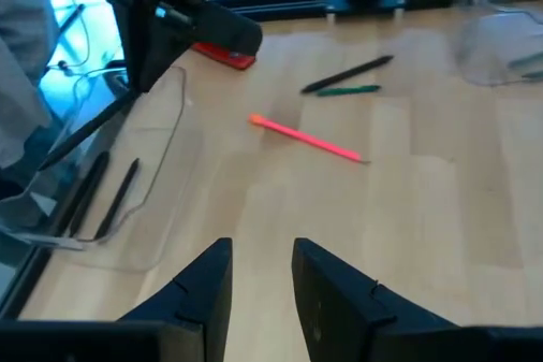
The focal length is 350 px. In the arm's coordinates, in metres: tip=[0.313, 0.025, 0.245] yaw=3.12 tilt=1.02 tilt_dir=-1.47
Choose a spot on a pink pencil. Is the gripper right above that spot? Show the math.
Pink pencil: at (257, 118)
Going straight down, the gripper lands: below the image
Gap right in the image ≈ -0.023 m
Gap up in the image ≈ 0.347 m
Image right, in the arm's axes = (cos(yaw), sin(yaw)) = (cos(3.12), sin(3.12)) = (-1.000, 0.022)
Image up, in the arm's axes = (-sin(yaw), cos(yaw)) = (-0.022, -1.000)
Move = gap right * image right + gap up * image up = -0.023 * (-1.000, 0.022) + 0.347 * (-0.022, -1.000) = (0.015, -0.348) m
Goal = tip + move = (0.313, 0.025) + (0.015, -0.348) = (0.328, -0.323) m
Distance to move = sqrt(0.015^2 + (-0.348)^2) = 0.348 m
Lined up (within 0.02 m)? 0.348 >= 0.02, so no
